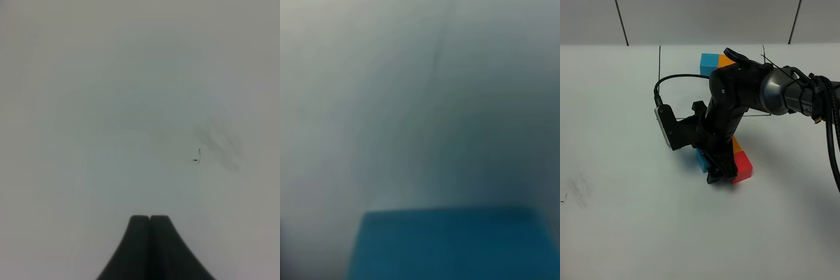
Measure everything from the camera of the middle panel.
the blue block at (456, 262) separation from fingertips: 1.7 cm.
